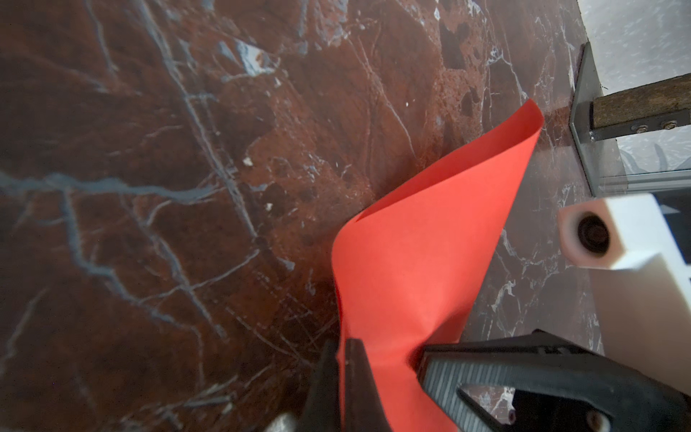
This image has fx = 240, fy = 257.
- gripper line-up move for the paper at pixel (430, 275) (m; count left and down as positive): -0.043, -0.007
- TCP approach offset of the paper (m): 0.034
